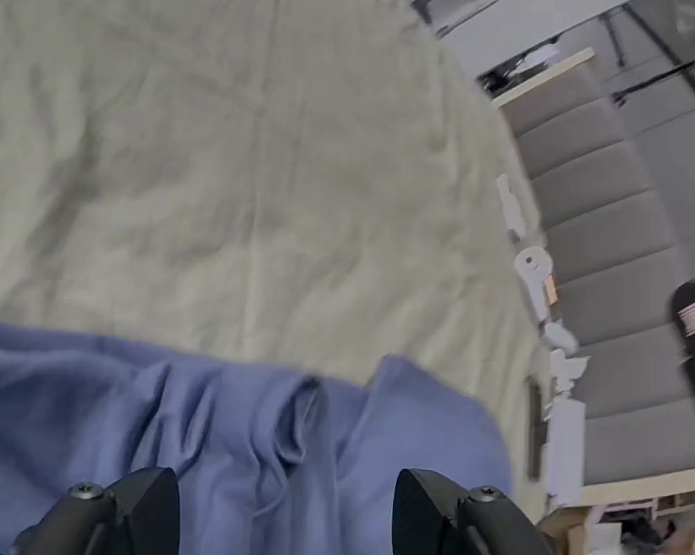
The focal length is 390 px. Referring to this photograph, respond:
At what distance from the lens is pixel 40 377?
115 millimetres

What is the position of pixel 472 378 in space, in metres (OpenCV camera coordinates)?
(0.141, 0.110, 0.418)

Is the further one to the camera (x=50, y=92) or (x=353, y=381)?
(x=353, y=381)

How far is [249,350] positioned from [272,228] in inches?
3.22

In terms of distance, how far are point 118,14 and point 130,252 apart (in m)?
0.17

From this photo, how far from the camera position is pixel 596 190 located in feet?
2.92

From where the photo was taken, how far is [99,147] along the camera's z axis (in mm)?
166

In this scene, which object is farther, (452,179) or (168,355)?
(452,179)

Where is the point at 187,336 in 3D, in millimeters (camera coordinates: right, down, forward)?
(-78, 29, 180)

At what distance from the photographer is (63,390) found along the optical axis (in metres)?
0.12

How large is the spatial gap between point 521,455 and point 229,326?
47.8 centimetres

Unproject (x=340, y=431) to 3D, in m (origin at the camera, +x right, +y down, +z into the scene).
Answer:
(-0.002, 0.094, 0.229)

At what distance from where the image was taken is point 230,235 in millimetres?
218

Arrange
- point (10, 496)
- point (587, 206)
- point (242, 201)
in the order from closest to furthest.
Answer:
point (10, 496) → point (242, 201) → point (587, 206)

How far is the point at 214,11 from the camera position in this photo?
0.884ft

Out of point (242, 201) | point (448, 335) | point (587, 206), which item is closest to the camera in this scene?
point (242, 201)

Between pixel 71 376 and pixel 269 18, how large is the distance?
36.1cm

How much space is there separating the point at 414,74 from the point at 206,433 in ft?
2.08

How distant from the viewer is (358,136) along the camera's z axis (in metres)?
0.38

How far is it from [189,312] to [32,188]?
9.9 centimetres

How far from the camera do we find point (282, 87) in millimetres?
305

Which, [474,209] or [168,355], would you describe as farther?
[474,209]

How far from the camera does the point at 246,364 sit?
198 millimetres
